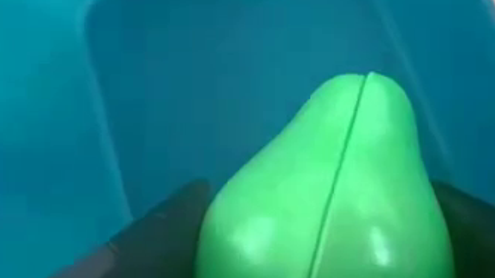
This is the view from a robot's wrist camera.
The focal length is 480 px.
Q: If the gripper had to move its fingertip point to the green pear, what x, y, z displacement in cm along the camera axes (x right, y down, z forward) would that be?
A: (0.0, -0.2, -3.2)
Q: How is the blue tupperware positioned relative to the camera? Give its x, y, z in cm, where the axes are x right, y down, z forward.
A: (-6.6, 0.1, 14.6)
